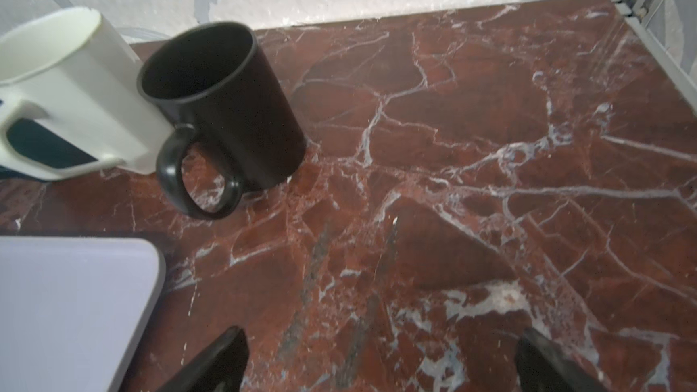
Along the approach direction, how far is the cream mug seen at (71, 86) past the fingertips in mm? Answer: I'd say 131 millimetres.
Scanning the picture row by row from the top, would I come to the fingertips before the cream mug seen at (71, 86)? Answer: No.
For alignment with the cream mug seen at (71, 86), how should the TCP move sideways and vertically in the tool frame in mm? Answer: 202 millimetres left and 60 millimetres up in the gripper's frame.
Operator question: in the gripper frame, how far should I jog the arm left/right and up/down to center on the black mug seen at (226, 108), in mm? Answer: To line the gripper up with the black mug seen at (226, 108) in its own frame, it should move 93 millimetres left and 50 millimetres up.
